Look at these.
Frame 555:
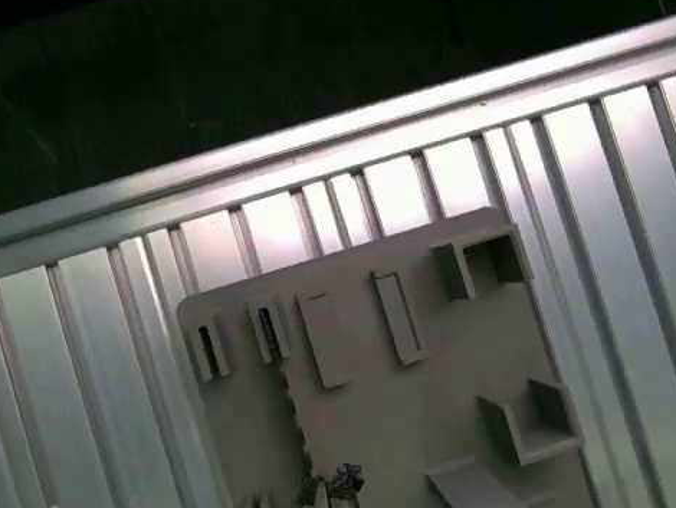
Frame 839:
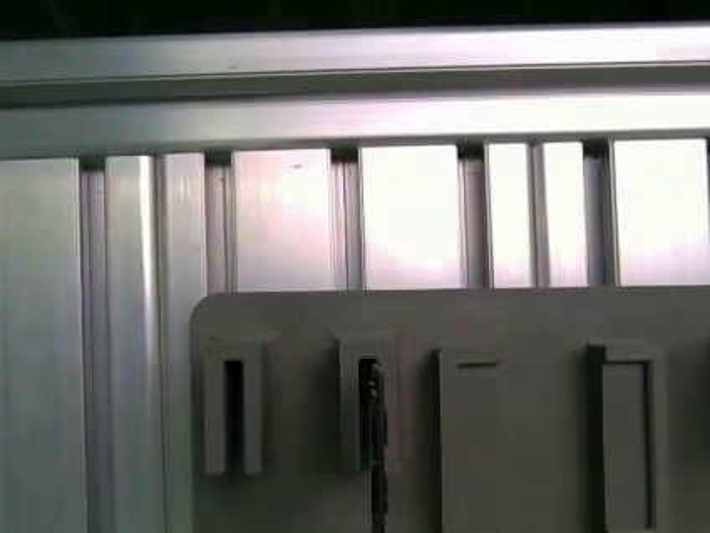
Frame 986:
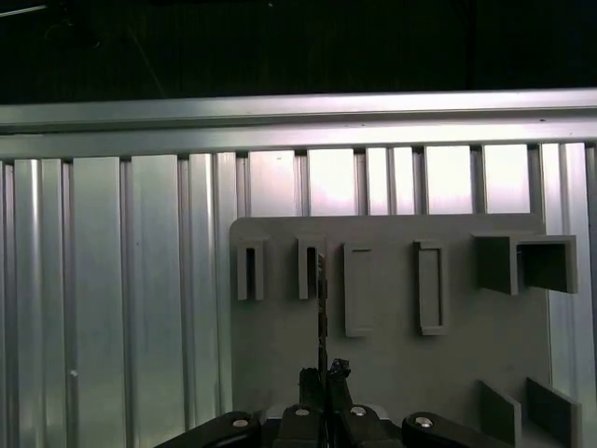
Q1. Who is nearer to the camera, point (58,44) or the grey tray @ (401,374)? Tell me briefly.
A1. The nearer one is the grey tray @ (401,374).

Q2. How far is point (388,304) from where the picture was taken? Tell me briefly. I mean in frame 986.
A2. Roughly 24.0 centimeters.

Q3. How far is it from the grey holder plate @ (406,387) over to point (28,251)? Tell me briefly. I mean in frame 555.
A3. Best guess: 24.8 centimeters.

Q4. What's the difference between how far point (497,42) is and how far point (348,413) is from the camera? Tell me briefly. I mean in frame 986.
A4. It's 96.5 centimeters deeper.

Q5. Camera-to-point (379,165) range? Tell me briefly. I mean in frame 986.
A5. It's 24.8 centimeters away.

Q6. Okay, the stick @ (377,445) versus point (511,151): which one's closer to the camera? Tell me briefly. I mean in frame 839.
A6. Pretty sure it's the stick @ (377,445).

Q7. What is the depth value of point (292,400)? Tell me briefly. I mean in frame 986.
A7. Somewhere near 23.8 centimeters.

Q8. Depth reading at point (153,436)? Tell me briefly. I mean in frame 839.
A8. The camera is 19.8 centimeters from point (153,436).

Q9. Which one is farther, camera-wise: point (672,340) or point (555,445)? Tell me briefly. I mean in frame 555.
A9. Farther: point (672,340)

